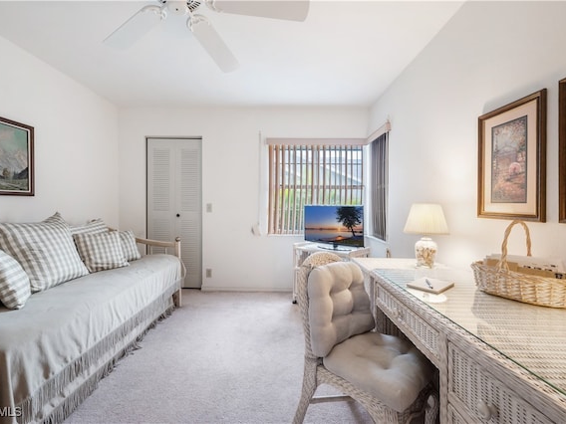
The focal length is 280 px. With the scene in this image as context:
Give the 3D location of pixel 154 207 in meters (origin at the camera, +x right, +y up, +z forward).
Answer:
(-1.78, 0.06, 3.88)

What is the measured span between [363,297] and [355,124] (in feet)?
9.38

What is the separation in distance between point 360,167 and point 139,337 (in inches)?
127

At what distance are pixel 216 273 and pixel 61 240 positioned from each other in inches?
77.5

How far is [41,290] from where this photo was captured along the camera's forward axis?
1.84 metres

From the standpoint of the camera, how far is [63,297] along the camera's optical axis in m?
1.75

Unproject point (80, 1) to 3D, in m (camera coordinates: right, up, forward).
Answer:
(-1.29, 1.34, 1.75)

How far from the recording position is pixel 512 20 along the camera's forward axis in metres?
1.50

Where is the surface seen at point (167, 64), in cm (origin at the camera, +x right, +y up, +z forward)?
(-107, 137, 259)

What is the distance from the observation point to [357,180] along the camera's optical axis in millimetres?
3915

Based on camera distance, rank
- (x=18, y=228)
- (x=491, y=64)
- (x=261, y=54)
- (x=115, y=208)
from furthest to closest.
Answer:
(x=115, y=208) → (x=261, y=54) → (x=18, y=228) → (x=491, y=64)

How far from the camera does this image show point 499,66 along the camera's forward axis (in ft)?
5.20

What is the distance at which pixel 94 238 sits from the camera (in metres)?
2.55

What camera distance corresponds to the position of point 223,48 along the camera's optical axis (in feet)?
6.44

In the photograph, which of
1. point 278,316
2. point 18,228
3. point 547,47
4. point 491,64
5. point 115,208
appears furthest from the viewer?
point 115,208

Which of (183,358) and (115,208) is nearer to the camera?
(183,358)

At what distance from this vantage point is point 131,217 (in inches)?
151

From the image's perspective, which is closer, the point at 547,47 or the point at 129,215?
the point at 547,47

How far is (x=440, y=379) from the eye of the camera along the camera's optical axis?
3.45 ft

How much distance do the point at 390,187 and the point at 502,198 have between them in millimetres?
1591

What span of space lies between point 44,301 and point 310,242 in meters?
2.60

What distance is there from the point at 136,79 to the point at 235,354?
9.37 feet
